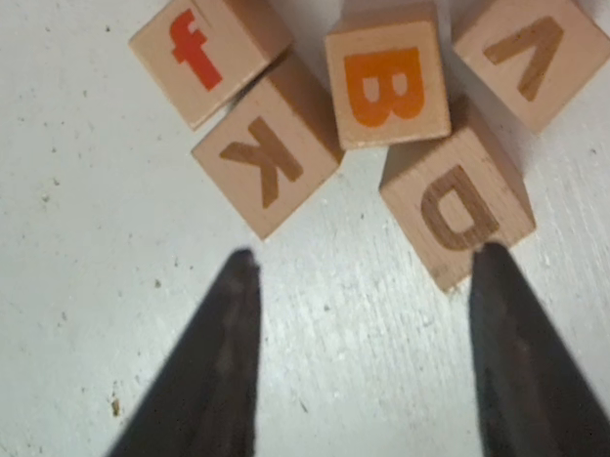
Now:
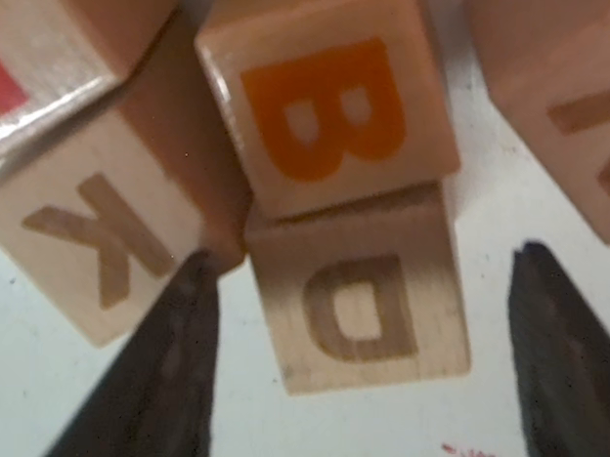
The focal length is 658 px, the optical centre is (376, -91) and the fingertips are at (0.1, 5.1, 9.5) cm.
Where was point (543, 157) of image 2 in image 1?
[487, 79]
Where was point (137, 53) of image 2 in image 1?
[277, 52]
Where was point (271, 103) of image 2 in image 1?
[355, 77]
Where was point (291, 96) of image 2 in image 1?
[367, 73]
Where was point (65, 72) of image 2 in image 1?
[242, 63]
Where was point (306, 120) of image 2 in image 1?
[373, 89]
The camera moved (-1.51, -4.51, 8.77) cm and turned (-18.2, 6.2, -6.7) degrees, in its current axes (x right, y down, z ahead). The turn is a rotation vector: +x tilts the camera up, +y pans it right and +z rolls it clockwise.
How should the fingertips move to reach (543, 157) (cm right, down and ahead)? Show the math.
In image 1: (487, 79)
Lens distortion: small
Without the rotation = (487, 79) rotated by (18.2, -6.2, 6.7) degrees = (404, -127)
Disparity in y = -127 - 157 = -284 px
Pixels from centre = -127 - (-91) = -36 px
Depth = (focal length × move down - pixels from centre × move ahead) / disparity = (658 × (-4.51) - (-36) × 8.77) / (-284) = (-2967.58 - (-315.72)) / (-284) = -2651.86 / (-284) = 9.3 cm
Right of the camera ≈ 2.4 cm
Down from the camera ≈ 3.3 cm
Offset = (right, down, depth) - fingertips = (2.4, 3.3, 9.3) - (0.1, 5.1, 9.5) = (2.3, -1.8, -0.2) cm
Between the fingers? maybe
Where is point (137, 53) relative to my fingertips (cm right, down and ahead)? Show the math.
In image 1: (277, 52)
Lens distortion: small
Without the rotation = (277, 52) rotated by (18.2, -6.2, 6.7) degrees = (200, -175)
Disparity in y = -175 - 53 = -228 px
Pixels from centre = -175 - (-91) = -84 px
Depth = (focal length × move down - pixels from centre × move ahead) / disparity = (658 × (-4.51) - (-84) × 8.77) / (-228) = (-2967.58 - (-736.68)) / (-228) = -2230.9 / (-228) = 9.8 cm
Right of the camera ≈ -3.5 cm
Down from the camera ≈ 2.0 cm
Offset = (right, down, depth) - fingertips = (-3.5, 2.0, 9.8) - (0.1, 5.1, 9.5) = (-3.6, -3.1, 0.3) cm
Between the fingers? no
